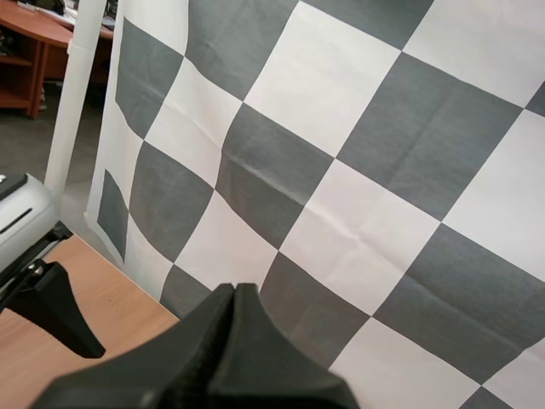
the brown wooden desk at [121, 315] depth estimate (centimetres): 54
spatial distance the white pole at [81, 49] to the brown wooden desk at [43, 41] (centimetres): 165
